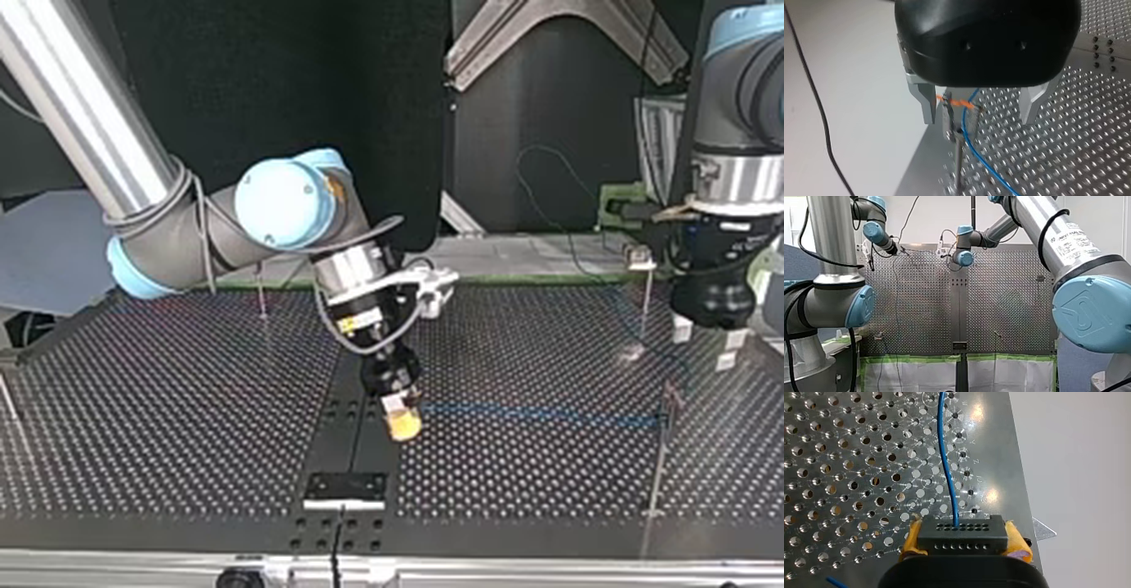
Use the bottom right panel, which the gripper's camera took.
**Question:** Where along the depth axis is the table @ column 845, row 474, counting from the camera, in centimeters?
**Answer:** 23.2

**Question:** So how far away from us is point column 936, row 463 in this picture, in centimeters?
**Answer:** 24.7

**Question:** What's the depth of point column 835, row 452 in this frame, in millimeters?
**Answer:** 230

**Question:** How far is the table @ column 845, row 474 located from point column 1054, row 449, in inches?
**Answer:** 8.9

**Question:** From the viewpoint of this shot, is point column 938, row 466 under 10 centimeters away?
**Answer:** No

